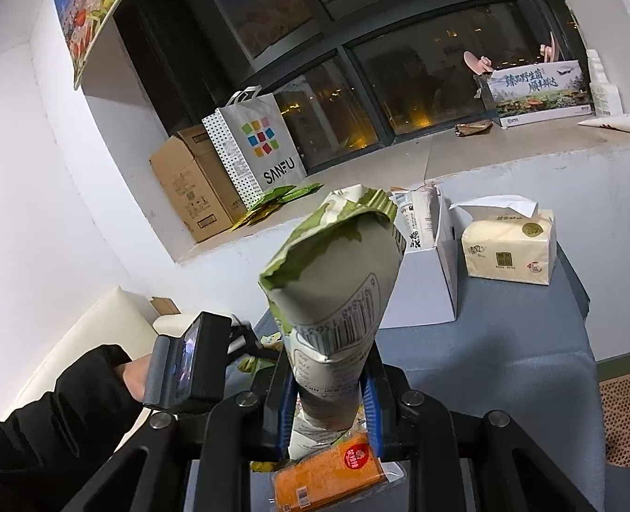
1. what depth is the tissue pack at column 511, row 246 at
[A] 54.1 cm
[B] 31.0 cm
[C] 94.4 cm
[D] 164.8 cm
B
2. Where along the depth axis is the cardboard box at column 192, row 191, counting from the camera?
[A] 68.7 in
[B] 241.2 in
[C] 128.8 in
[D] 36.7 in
D
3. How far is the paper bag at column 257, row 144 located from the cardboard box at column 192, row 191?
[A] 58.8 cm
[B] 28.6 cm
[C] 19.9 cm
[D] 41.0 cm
B
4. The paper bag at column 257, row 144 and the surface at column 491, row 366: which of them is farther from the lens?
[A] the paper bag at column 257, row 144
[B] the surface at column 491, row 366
A
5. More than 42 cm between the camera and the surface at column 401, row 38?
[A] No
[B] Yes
B
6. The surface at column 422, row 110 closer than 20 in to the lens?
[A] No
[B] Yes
A
